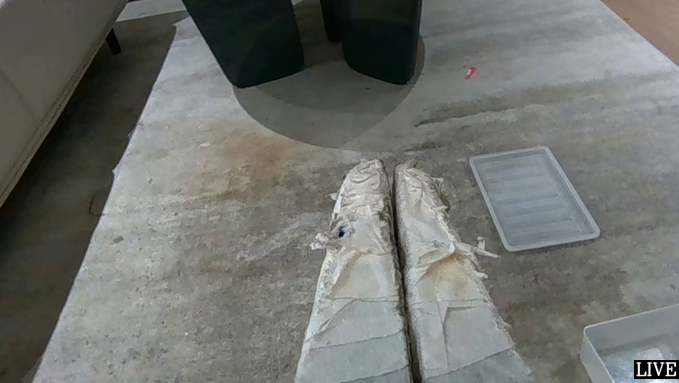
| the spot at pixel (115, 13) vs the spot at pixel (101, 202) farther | the spot at pixel (115, 13) |
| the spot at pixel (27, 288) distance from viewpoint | 993 mm |
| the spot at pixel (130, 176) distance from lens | 1213 mm |
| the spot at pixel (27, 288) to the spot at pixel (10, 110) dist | 404 mm |
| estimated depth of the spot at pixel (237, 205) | 1073 mm |
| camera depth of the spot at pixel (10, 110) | 1047 mm |
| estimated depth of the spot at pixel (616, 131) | 1060 mm |
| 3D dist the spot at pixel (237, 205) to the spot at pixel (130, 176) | 348 mm |
